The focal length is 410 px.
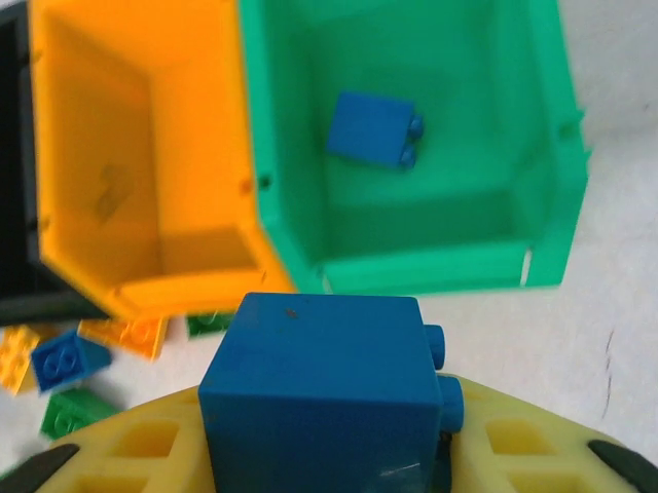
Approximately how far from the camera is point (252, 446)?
2.55 inches

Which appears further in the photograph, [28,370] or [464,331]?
[28,370]

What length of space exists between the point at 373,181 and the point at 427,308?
0.254 feet

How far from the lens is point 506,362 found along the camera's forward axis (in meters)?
0.211

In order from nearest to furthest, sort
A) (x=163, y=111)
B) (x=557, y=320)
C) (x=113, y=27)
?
(x=557, y=320) → (x=113, y=27) → (x=163, y=111)

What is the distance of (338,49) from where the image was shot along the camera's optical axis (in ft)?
0.777

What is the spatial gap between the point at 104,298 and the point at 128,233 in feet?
0.139

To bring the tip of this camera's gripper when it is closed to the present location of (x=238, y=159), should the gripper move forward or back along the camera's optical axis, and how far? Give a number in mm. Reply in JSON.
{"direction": "forward", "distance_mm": 81}

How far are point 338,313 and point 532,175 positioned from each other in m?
0.128

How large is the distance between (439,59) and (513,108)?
0.063 metres

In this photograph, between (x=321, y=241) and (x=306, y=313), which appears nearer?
(x=306, y=313)

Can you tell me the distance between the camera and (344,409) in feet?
0.197

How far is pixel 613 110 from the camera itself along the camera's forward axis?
19.8 cm

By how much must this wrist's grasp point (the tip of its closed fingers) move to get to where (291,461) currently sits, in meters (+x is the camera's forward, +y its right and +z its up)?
(-0.027, -0.007, 0.000)

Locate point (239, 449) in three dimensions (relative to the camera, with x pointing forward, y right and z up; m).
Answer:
(0.065, -0.014, -0.032)

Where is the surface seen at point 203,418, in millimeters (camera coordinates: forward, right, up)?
(65, -20, -28)

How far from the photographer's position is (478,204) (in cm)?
21.5

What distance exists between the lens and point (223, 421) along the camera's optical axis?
0.207 feet

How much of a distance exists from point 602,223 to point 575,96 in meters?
0.092

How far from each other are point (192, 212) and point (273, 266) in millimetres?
106

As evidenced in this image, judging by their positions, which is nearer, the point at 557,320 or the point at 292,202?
the point at 292,202

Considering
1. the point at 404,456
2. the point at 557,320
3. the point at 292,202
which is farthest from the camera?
the point at 557,320

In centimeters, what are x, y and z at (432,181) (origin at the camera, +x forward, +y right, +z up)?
(22.1, 5.9, 3.7)

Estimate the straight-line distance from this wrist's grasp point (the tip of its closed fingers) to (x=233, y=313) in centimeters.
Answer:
15.6

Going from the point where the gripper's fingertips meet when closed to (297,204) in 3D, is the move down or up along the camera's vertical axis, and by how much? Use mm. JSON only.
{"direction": "up", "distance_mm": 54}

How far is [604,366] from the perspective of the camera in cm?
19.7

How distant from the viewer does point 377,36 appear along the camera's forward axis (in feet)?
0.759
